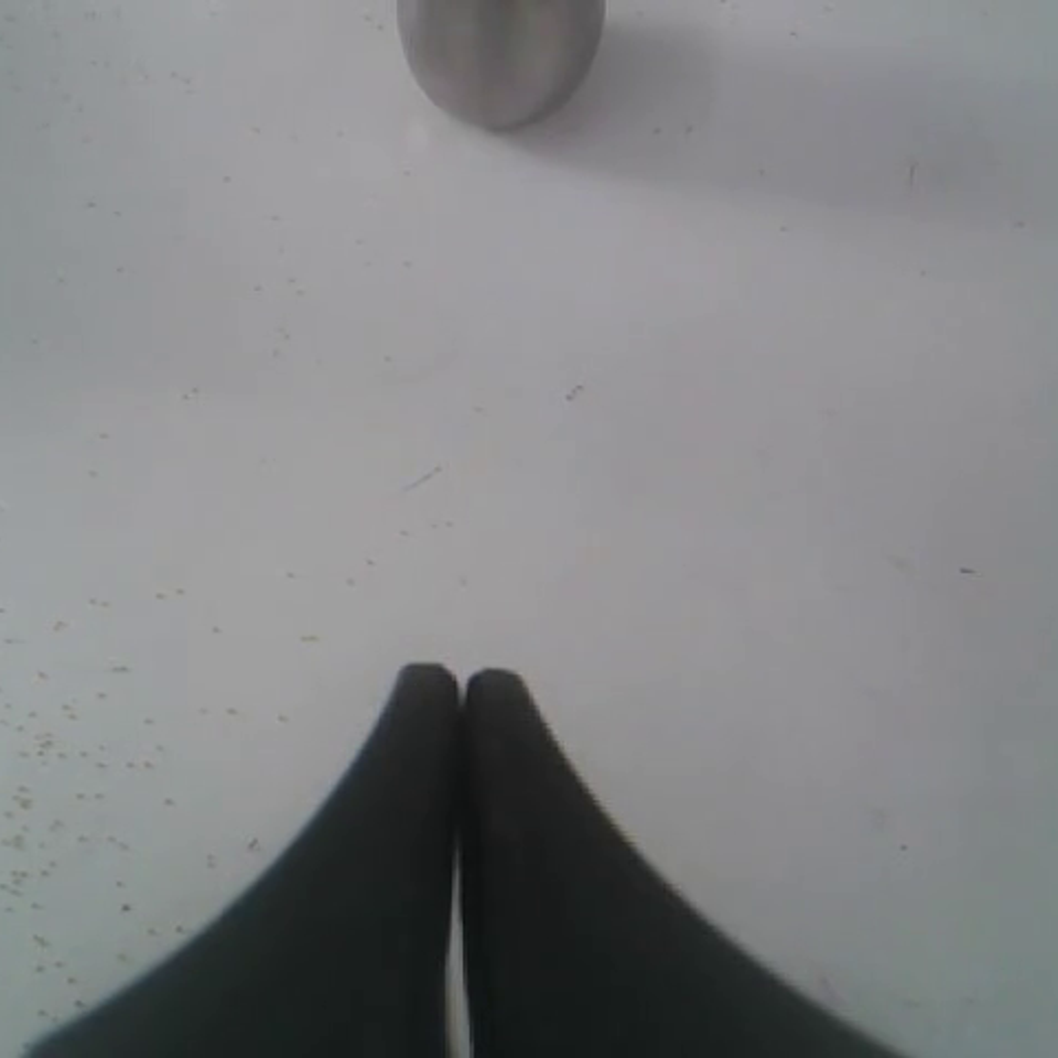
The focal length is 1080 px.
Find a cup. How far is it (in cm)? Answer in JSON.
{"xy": [501, 51], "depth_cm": 37.4}
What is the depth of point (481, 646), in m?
0.349
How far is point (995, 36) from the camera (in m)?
0.437
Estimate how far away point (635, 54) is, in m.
0.432
